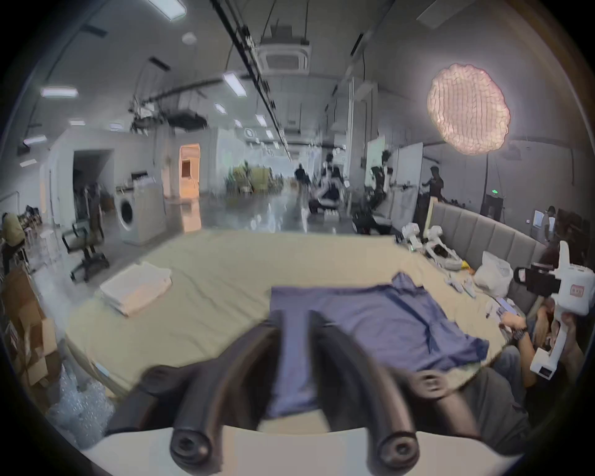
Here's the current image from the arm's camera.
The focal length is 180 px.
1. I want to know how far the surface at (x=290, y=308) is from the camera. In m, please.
0.50 m
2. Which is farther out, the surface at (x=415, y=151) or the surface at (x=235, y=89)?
the surface at (x=235, y=89)
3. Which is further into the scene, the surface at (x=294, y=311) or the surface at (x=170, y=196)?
the surface at (x=170, y=196)
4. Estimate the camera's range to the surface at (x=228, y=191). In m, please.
6.82 m
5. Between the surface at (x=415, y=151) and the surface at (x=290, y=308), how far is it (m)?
3.39 m
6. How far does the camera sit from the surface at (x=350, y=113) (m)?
5.23 m
